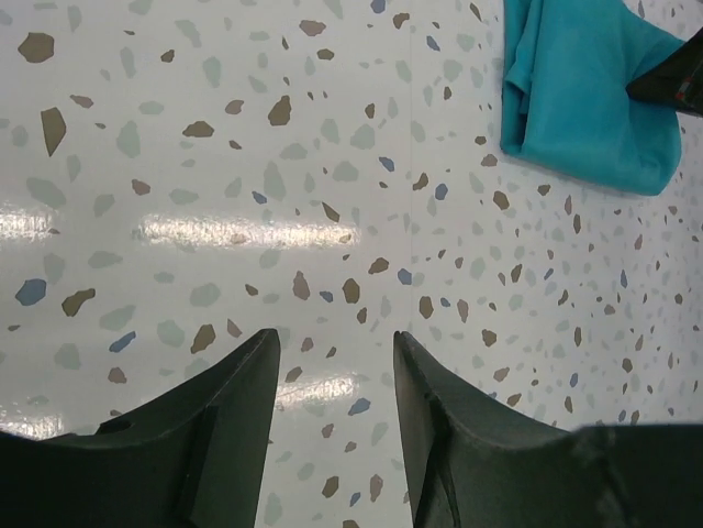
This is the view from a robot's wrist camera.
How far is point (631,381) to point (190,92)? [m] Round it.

It's about 0.54 meters.

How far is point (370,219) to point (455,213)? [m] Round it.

It's about 0.09 meters.

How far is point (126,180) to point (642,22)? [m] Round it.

It's about 0.54 meters.

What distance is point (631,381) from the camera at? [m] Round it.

Close to 0.50 meters.

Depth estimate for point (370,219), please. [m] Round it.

I'd estimate 0.33 meters.

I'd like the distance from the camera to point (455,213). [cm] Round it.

Estimated at 37 centimeters.

